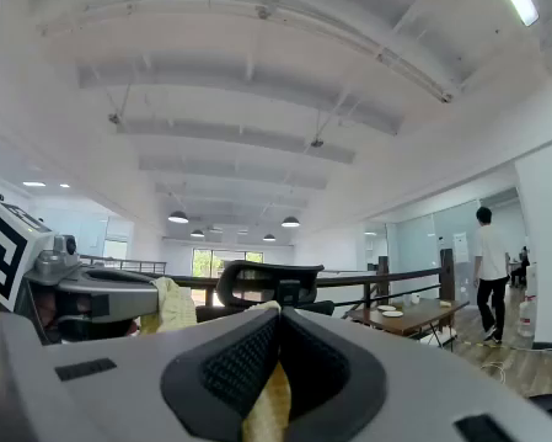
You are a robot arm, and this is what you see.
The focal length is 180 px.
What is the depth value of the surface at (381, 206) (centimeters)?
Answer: Estimated at 363.5 centimeters.
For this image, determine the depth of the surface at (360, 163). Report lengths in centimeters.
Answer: Looks like 428.5 centimeters.
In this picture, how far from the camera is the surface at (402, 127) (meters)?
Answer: 2.926 meters, roughly.
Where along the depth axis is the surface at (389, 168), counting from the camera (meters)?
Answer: Its depth is about 3.401 meters.
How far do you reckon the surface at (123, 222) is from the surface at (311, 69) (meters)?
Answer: ~6.773 meters
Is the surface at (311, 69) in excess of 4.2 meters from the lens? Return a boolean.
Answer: False
